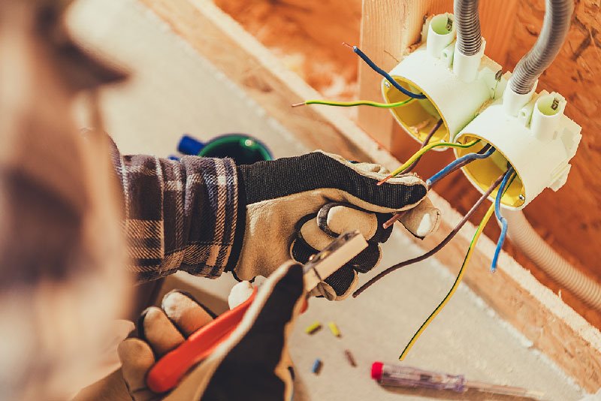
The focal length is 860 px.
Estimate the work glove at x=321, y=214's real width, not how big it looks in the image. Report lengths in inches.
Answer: approximately 4.7 inches
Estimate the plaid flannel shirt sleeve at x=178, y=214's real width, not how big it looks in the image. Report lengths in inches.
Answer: approximately 4.3 inches
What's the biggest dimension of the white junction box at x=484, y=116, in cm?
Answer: approximately 15.8 centimeters
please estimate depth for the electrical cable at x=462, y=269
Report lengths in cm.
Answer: approximately 68.8 centimeters
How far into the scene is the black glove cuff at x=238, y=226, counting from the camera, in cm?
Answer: approximately 70.8 centimeters
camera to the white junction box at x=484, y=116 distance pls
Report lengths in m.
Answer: approximately 0.673 meters
